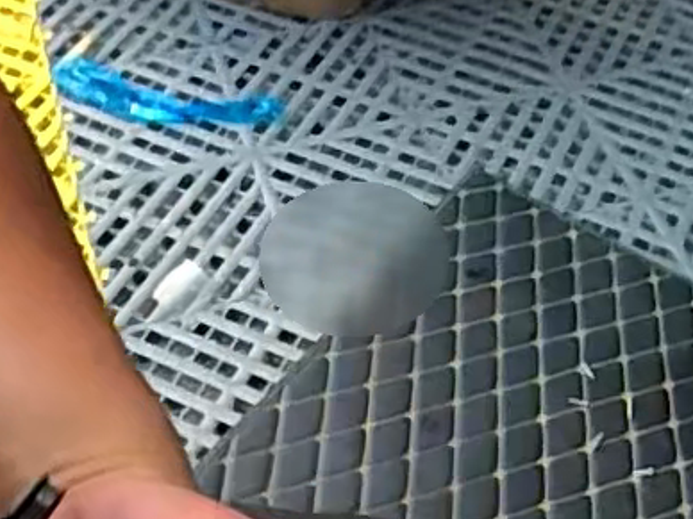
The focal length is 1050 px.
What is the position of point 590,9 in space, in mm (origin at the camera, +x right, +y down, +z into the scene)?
(331, -340, 1418)

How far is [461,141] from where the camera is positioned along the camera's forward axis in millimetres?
1260

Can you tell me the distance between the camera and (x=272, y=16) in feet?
4.59

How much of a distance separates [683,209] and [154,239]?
0.60 metres

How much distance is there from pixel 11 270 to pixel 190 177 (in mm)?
865

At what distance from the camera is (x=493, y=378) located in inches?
40.33

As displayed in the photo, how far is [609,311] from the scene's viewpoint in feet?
3.54

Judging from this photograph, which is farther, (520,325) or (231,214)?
(231,214)

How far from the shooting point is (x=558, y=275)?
1109mm

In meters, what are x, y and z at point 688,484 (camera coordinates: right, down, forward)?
(0.311, 0.205, 0.939)

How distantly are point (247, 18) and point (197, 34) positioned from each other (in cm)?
7.0

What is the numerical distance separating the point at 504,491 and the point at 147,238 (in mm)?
475

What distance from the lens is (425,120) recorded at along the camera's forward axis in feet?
4.20

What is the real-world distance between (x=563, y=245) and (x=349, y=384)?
298 mm

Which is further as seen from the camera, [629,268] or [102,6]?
[102,6]

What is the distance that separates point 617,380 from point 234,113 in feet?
1.82

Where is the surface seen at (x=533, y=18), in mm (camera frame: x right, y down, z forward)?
(248, -320, 1388)

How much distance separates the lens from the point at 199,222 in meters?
1.17

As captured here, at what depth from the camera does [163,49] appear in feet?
4.53

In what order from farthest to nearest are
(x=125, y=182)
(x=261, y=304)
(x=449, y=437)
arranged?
(x=125, y=182) > (x=261, y=304) > (x=449, y=437)

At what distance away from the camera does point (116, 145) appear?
4.079 feet

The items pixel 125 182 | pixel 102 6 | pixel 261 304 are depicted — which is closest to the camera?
pixel 261 304

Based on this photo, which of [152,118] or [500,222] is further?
[152,118]
